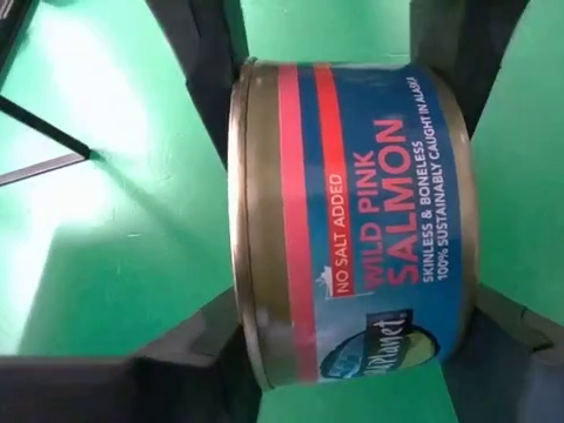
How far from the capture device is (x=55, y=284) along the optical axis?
10.69 inches

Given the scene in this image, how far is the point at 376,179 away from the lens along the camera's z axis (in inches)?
2.57

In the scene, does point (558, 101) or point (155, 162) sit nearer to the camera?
point (558, 101)

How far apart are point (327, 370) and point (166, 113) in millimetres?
260

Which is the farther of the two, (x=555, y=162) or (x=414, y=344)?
(x=555, y=162)

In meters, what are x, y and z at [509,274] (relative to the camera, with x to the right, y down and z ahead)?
(0.091, 0.025, 0.144)

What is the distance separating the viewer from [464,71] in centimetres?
7.7

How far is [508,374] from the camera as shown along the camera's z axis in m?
0.060

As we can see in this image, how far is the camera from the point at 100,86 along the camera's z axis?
356 mm

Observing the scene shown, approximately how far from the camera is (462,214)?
0.064 meters

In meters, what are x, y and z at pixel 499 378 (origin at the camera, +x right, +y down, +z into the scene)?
(0.038, 0.029, 0.062)

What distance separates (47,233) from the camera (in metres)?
0.301

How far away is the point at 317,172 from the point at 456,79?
3.9 cm

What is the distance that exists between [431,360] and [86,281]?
239 mm

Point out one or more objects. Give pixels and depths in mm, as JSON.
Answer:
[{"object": "can", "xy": [349, 223], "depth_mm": 65}]

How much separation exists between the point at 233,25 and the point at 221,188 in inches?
6.36

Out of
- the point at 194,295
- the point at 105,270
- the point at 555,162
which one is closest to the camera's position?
the point at 555,162

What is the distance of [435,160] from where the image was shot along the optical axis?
0.066m
